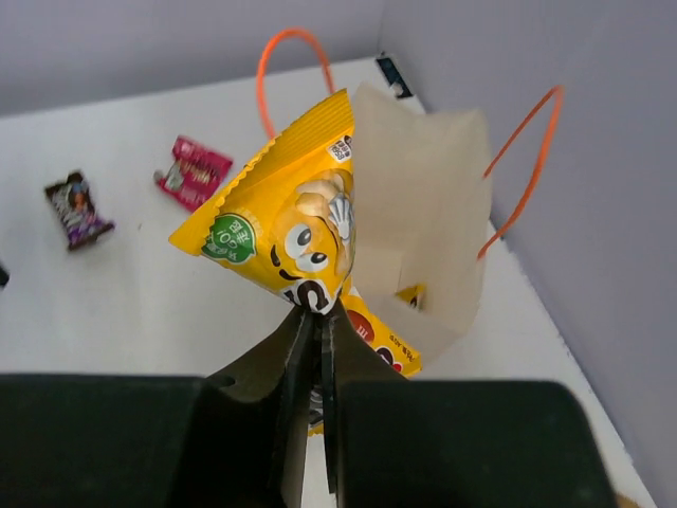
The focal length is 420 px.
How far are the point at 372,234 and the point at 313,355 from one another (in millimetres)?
437

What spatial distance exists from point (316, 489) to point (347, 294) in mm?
386

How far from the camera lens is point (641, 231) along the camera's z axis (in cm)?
41.8

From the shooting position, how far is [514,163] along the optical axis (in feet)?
1.87

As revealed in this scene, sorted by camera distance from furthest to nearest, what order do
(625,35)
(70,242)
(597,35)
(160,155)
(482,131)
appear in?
(160,155) > (70,242) > (597,35) > (625,35) > (482,131)

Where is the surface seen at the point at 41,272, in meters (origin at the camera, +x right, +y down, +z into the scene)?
(-0.380, 0.016, 0.524)

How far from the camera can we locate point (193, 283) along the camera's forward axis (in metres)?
0.54

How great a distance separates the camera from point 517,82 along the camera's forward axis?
519 millimetres

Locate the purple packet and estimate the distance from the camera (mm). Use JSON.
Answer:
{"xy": [77, 207], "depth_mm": 547}

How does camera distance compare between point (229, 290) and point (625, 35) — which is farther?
point (229, 290)

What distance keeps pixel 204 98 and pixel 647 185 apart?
0.63m

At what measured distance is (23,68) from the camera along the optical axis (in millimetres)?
620

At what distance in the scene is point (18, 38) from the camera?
1.920 ft

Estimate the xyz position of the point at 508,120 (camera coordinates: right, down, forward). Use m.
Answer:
(0.228, -0.189, 0.554)

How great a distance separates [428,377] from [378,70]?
55.4 cm

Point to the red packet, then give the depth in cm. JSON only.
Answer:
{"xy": [193, 170], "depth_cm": 60.3}

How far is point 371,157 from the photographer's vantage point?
405 mm

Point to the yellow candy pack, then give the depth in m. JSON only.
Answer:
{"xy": [291, 238], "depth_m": 0.119}

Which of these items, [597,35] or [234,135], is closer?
[597,35]

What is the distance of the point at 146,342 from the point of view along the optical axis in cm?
49.8
